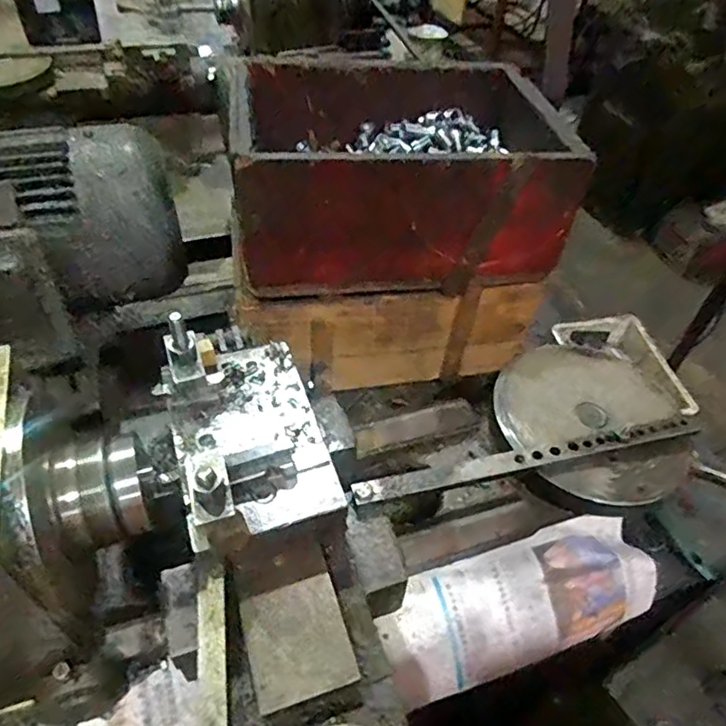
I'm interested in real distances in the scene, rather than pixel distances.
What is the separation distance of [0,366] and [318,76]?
0.488 meters

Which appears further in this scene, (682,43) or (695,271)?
(695,271)

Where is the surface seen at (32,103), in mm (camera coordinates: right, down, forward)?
(-625, -490, 1093)

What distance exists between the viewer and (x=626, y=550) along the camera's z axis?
609 millimetres

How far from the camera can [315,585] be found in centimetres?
42.5

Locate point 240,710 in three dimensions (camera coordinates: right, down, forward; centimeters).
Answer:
(-8.1, 22.9, 38.2)

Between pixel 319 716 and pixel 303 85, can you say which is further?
pixel 303 85

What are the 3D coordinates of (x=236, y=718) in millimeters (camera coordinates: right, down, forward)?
(-82, 231, 376)

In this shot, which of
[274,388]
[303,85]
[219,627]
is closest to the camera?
[219,627]

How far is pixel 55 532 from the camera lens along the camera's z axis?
0.357m

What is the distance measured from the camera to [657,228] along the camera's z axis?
7.916ft

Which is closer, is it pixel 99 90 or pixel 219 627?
pixel 219 627

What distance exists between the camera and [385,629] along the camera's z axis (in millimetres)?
528

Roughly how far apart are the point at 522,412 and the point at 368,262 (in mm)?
219

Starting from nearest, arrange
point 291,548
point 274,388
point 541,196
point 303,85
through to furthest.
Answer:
point 291,548 → point 274,388 → point 541,196 → point 303,85

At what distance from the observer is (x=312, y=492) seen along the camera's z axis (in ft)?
1.430

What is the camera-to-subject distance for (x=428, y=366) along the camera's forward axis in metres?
0.741

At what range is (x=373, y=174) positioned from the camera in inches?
20.92

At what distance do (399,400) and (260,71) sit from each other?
42.6 cm

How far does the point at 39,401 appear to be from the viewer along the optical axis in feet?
1.944

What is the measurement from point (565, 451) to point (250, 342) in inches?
12.25

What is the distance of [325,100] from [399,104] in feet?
0.304

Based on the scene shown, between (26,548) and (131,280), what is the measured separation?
0.361m
